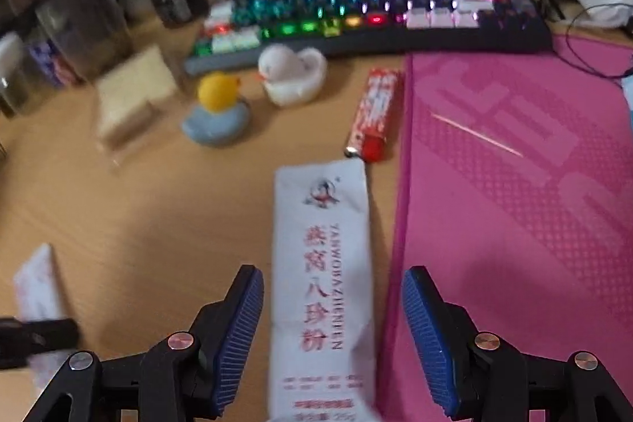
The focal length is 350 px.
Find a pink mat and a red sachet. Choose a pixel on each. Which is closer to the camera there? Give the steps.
Pink mat: pixel (549, 251), depth ≈ 14.8 cm
Red sachet: pixel (378, 112), depth ≈ 21.3 cm
Comparison: 14.8 < 21.3
Closer: pink mat
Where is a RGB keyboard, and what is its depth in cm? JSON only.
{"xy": [371, 14], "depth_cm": 25.6}
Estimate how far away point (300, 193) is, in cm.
19.3
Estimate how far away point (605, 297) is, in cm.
12.6
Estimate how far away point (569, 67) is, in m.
0.221
